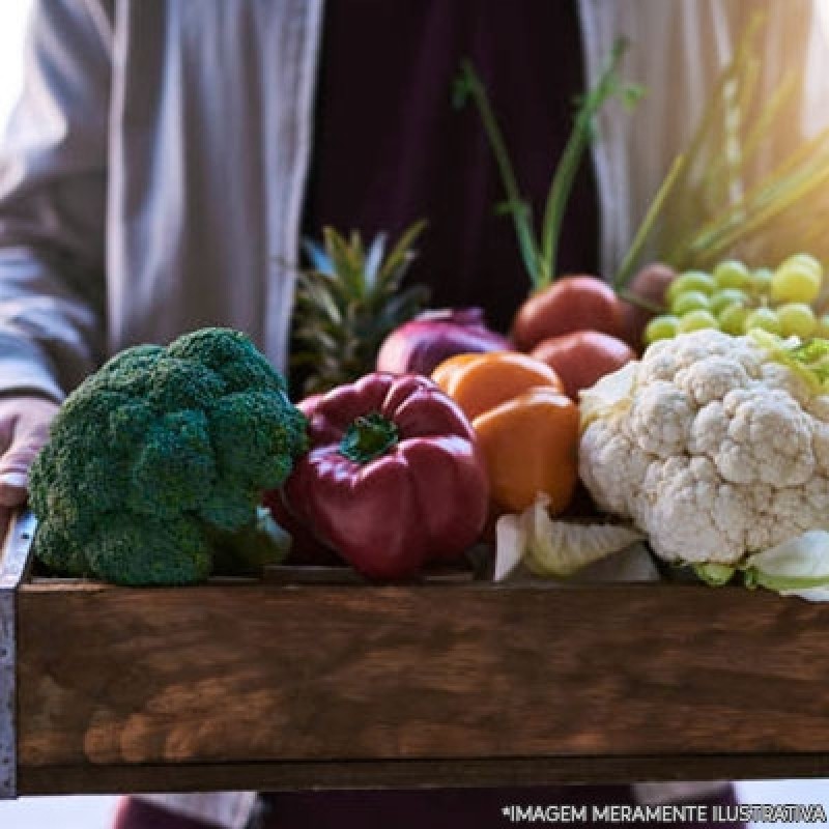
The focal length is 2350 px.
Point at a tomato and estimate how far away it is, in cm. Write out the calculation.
Pixel: (568, 311)
Opposite edges: (513, 323), (619, 299)
Size in pixels = sqrt((619 - 513)^2 + (323 - 299)^2) = 109 px
Physical size: about 6.9 cm
Depth = focal length * physical size / size in pixels = 2350 * 6.9 / 109 = 148.8 cm
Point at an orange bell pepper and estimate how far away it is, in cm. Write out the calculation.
Pixel: (517, 426)
Opposite edges: (478, 355), (565, 507)
Size in pixels = sqrt((565 - 478)^2 + (507 - 355)^2) = 175 px
Physical size: about 9.5 cm
Depth = focal length * physical size / size in pixels = 2350 * 9.5 / 175 = 127.6 cm
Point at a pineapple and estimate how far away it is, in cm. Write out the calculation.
Pixel: (349, 305)
Opposite edges: (304, 392), (418, 222)
Size in pixels = sqrt((418 - 304)^2 + (392 - 222)^2) = 205 px
Physical size: about 13.7 cm
Depth = focal length * physical size / size in pixels = 2350 * 13.7 / 205 = 157.0 cm
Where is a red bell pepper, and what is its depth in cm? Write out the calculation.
Pixel: (389, 475)
Opposite edges: (333, 390), (445, 558)
Size in pixels = sqrt((445 - 333)^2 + (558 - 390)^2) = 202 px
Physical size: about 10.6 cm
Depth = focal length * physical size / size in pixels = 2350 * 10.6 / 202 = 123.3 cm
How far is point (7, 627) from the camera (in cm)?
118.1
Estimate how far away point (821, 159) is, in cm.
153.4
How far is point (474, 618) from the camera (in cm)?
119.6
